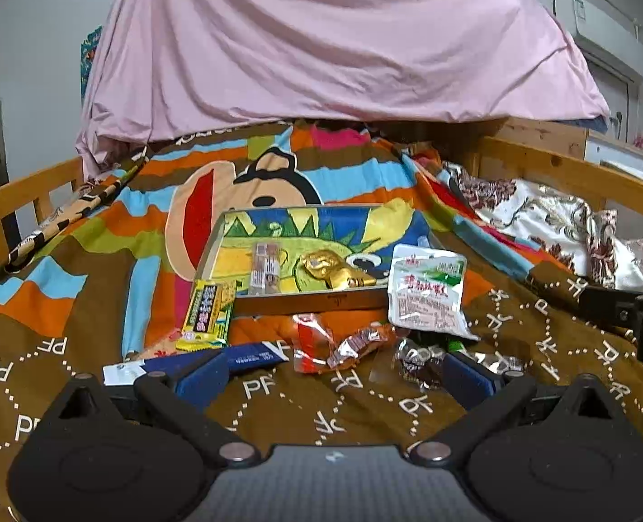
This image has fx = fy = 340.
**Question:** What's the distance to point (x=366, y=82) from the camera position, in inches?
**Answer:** Around 30.4 in.

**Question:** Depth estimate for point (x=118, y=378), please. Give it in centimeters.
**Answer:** Around 23.2 cm.

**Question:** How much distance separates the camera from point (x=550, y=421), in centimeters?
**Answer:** Around 5.9 cm.

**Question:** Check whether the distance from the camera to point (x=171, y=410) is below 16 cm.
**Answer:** Yes.

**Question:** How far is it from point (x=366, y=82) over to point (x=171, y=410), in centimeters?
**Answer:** Around 87.2 cm.

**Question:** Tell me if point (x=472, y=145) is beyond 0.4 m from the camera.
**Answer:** Yes.

